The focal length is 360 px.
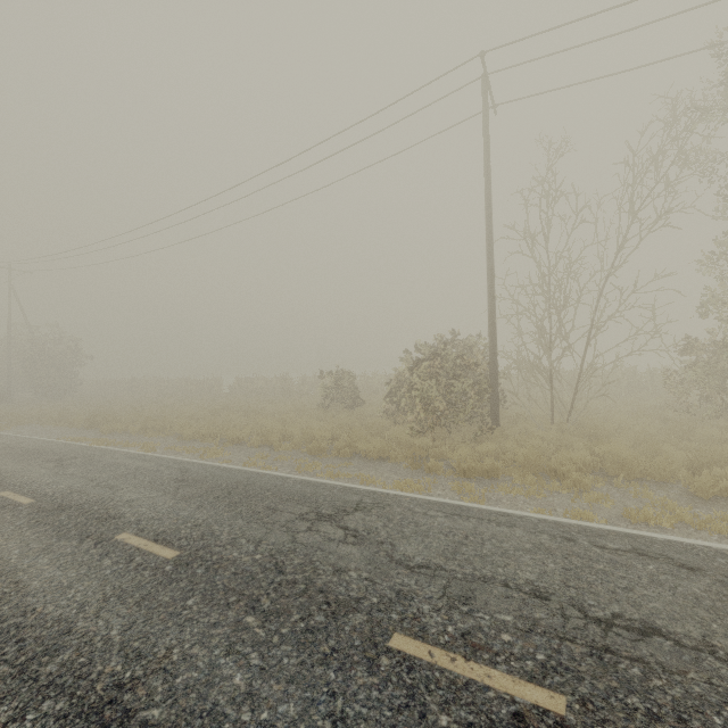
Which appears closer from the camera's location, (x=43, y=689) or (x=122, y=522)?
(x=43, y=689)

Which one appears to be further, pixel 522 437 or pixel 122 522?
pixel 522 437

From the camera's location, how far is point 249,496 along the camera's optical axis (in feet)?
24.7

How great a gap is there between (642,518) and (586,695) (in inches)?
169

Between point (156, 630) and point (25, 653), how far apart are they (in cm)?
124

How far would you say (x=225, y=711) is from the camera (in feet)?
9.69

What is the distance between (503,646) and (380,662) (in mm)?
1166

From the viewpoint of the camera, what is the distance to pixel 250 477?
350 inches

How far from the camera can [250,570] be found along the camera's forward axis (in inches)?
191

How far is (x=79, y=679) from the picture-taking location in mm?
3344

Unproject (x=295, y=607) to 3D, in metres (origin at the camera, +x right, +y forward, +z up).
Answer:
(-0.77, 4.09, -2.74)

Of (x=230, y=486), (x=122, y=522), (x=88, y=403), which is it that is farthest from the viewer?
(x=88, y=403)

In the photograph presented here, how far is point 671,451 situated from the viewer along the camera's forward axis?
9133 millimetres

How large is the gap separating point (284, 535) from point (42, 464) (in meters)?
9.66

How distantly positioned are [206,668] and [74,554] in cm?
363

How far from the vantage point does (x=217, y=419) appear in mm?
17203

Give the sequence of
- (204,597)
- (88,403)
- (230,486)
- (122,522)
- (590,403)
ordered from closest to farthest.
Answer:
(204,597) < (122,522) < (230,486) < (590,403) < (88,403)

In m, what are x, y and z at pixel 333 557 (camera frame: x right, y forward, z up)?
(-0.42, 5.06, -2.70)

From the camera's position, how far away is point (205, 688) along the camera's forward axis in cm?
317

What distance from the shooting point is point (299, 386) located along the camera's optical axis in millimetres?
25578

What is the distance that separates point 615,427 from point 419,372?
6380 millimetres

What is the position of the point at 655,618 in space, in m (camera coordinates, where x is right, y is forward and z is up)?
(2.95, 3.69, -2.57)

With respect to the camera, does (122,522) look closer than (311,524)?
No
